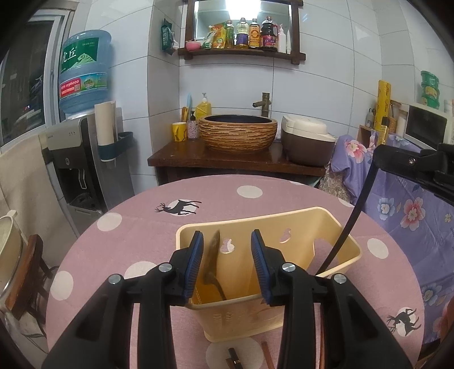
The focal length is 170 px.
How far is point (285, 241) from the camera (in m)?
0.167
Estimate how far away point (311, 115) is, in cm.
97.0
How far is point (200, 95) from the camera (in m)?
0.976
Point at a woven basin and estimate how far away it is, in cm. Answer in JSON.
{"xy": [227, 133], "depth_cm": 67.4}
